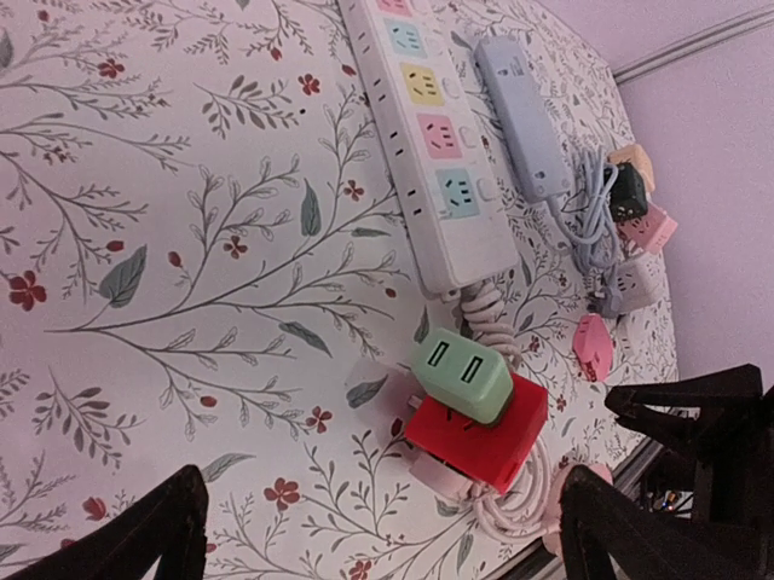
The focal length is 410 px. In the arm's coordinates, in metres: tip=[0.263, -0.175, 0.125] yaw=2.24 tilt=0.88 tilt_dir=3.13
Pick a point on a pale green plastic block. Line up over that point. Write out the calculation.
Pale green plastic block: at (466, 375)
Spot straight below the gripper: (237, 430)
Offset right in the picture ≈ 0.073 m
Offset up in the picture ≈ 0.030 m
Picture right, in the arm's axes = (cos(yaw), sin(yaw)) = (cos(2.24), sin(2.24)) = (-0.620, 0.784)
Picture up, in the arm's axes = (-sin(yaw), cos(yaw)) = (-0.784, -0.620)
Move = offset right × picture right + offset up × picture up = 0.073 × (-0.620, 0.784) + 0.030 × (-0.784, -0.620) = (-0.069, 0.039) m
Target = tip + move = (0.263, -0.175) + (-0.069, 0.039) = (0.194, -0.136) m
Distance to move = √((-0.069)² + 0.039²) = 0.079 m
Already lined up (within 0.02 m)? 0.079 ≥ 0.02, so no
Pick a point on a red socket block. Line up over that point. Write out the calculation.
Red socket block: at (490, 453)
Spot straight below the gripper: (237, 430)
Offset right in the picture ≈ 0.105 m
Offset up in the picture ≈ -0.011 m
Picture right, in the arm's axes = (cos(yaw), sin(yaw)) = (cos(2.24), sin(2.24)) = (-0.620, 0.784)
Picture up, in the arm's axes = (-sin(yaw), cos(yaw)) = (-0.784, -0.620)
Move = offset right × picture right + offset up × picture up = 0.105 × (-0.620, 0.784) + (-0.011) × (-0.784, -0.620) = (-0.056, 0.089) m
Target = tip + move = (0.263, -0.175) + (-0.056, 0.089) = (0.207, -0.086) m
Distance to move = √((-0.056)² + 0.089²) = 0.105 m
Already lined up (within 0.02 m)? 0.105 ≥ 0.02, so no
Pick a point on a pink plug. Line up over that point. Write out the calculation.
Pink plug: at (593, 343)
Spot straight below the gripper: (237, 430)
Offset right in the picture ≈ 0.345 m
Offset up in the picture ≈ 0.052 m
Picture right, in the arm's axes = (cos(yaw), sin(yaw)) = (cos(2.24), sin(2.24)) = (-0.620, 0.784)
Picture up, in the arm's axes = (-sin(yaw), cos(yaw)) = (-0.784, -0.620)
Move = offset right × picture right + offset up × picture up = 0.345 × (-0.620, 0.784) + 0.052 × (-0.784, -0.620) = (-0.255, 0.238) m
Target = tip + move = (0.263, -0.175) + (-0.255, 0.238) = (0.008, 0.063) m
Distance to move = √((-0.255)² + 0.238²) = 0.349 m
Already lined up (within 0.02 m)? 0.349 ≥ 0.02, so no
